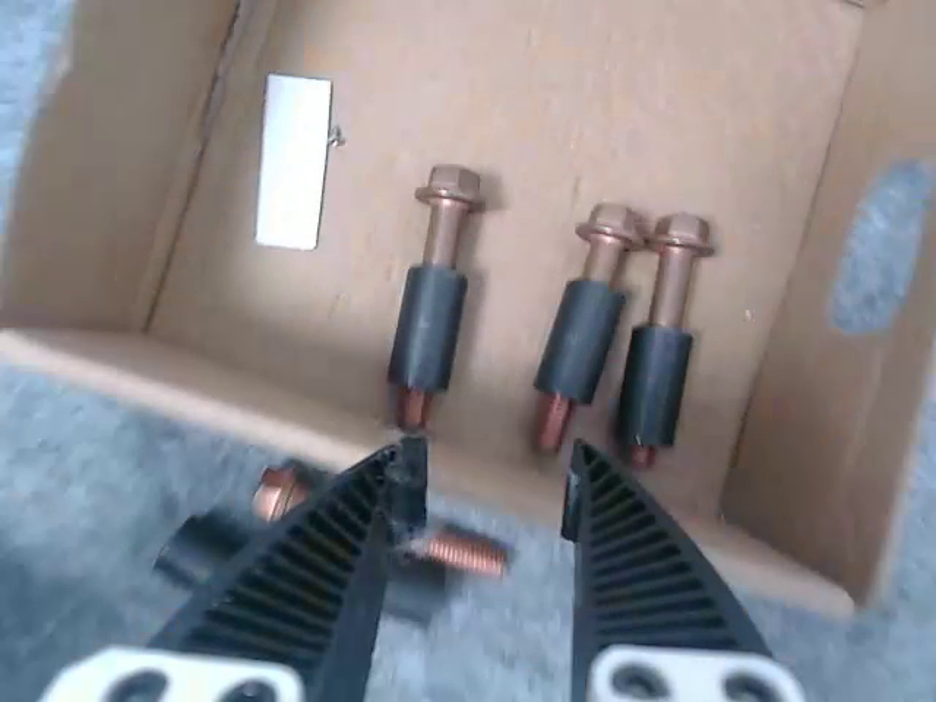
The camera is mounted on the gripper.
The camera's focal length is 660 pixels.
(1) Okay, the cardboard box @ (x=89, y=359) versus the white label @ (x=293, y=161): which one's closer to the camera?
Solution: The cardboard box.
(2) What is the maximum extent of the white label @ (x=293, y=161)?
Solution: 0.050 m.
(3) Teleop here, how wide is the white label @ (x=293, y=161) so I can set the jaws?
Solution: 0.018 m.
